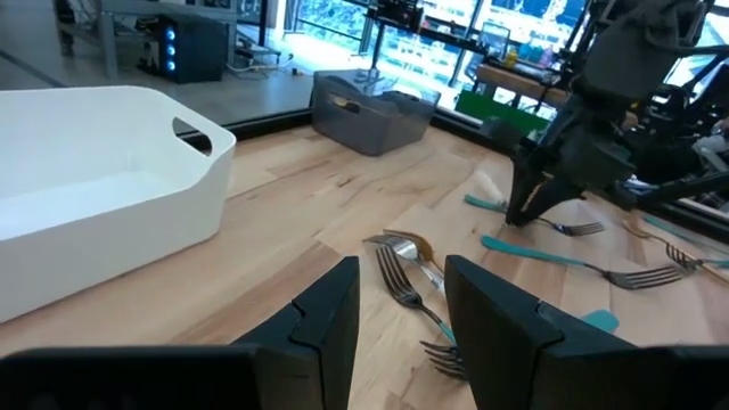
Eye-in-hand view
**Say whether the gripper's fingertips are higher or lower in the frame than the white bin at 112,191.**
lower

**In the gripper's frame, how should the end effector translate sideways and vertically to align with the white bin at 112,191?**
9.0 inches to the left, 1.5 inches down

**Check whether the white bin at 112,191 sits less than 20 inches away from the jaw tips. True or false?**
true

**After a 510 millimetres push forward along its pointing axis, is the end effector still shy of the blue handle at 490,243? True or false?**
false

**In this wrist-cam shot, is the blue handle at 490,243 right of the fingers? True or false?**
true

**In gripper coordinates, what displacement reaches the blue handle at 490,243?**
4.7 inches to the right, 4.5 inches down, 10.3 inches forward

